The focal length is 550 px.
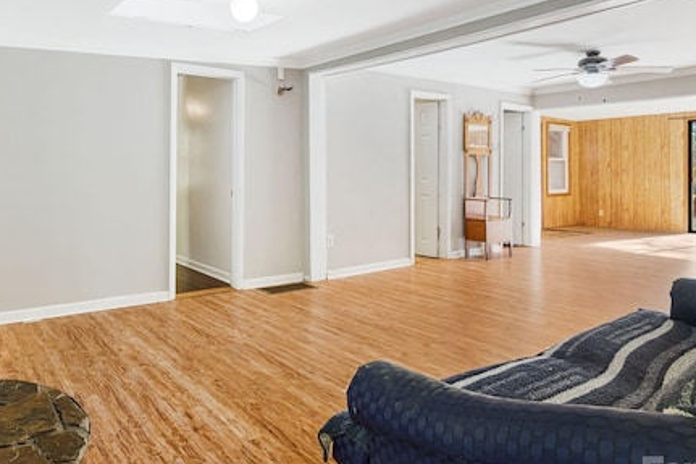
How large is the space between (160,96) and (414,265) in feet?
11.6

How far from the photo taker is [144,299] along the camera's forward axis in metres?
4.70

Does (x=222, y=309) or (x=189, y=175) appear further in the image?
(x=189, y=175)

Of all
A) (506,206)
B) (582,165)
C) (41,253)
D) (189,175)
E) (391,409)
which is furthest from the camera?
(582,165)

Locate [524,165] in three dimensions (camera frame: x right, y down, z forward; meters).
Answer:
(2.54, -0.98, 8.34)

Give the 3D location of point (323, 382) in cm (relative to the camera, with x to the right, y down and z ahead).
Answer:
(-14, 82, 307)

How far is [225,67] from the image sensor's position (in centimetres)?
506

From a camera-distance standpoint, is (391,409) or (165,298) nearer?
(391,409)

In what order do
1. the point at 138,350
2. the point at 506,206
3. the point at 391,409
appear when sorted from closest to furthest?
the point at 391,409 → the point at 138,350 → the point at 506,206

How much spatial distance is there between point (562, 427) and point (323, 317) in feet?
11.6

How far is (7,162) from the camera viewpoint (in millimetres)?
3979

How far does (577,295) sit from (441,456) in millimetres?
4665

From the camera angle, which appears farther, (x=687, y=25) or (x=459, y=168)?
(x=459, y=168)

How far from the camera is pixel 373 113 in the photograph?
627cm

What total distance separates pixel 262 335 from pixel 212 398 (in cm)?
110

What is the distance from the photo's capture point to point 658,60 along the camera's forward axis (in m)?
6.13

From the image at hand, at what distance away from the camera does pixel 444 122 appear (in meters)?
7.11

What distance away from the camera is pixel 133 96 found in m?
4.52

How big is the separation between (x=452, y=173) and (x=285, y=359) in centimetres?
449

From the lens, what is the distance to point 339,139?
5.99 meters

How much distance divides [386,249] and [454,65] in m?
2.20

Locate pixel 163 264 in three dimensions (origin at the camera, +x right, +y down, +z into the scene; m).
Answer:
(-1.65, 0.29, 4.81)

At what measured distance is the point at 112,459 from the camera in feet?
7.15
